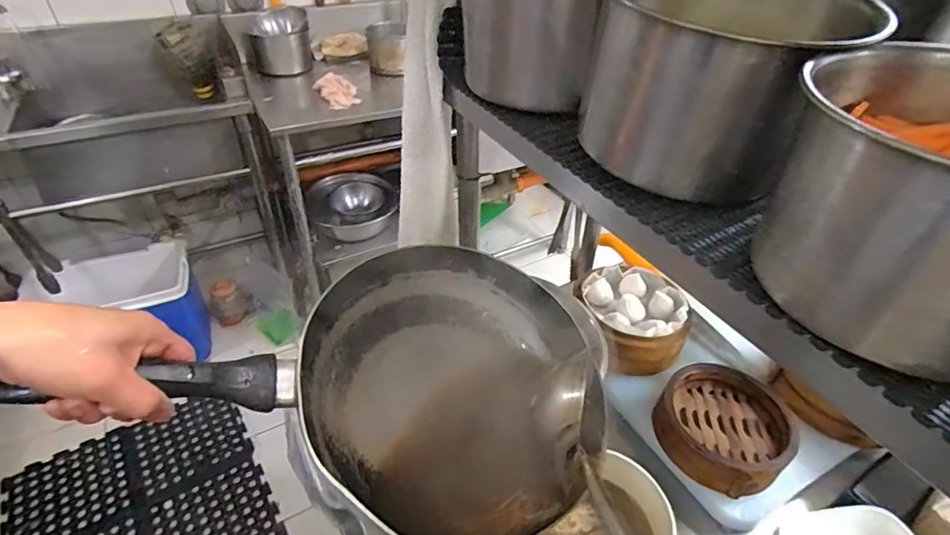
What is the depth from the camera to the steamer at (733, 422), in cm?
60.6
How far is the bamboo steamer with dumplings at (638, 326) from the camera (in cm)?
72.9
